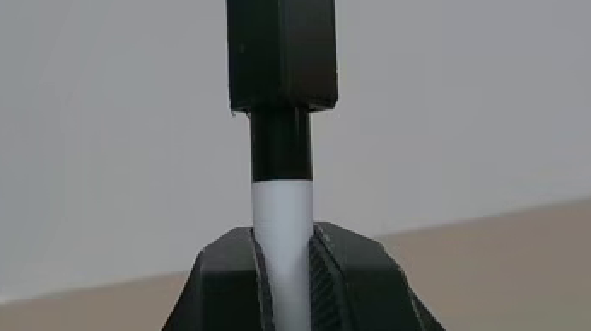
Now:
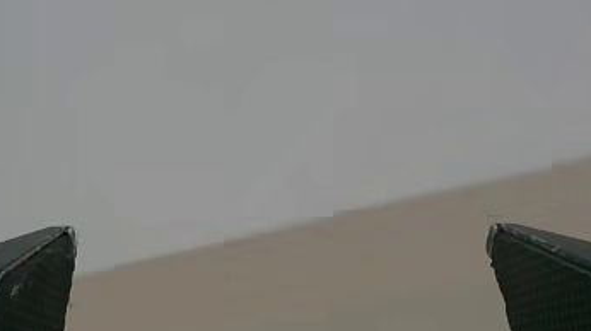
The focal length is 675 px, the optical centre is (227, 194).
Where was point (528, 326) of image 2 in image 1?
on the gripper
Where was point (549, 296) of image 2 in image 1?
on the gripper
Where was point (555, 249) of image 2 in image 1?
on the gripper
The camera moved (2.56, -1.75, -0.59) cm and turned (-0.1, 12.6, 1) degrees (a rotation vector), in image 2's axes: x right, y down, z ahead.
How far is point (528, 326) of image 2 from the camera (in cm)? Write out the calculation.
In image 1: it moves with the camera, so can't triangulate
Depth by eye ≈ 9.3 cm
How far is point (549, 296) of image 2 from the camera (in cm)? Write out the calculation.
In image 1: it moves with the camera, so can't triangulate
Depth by eye ≈ 8.6 cm
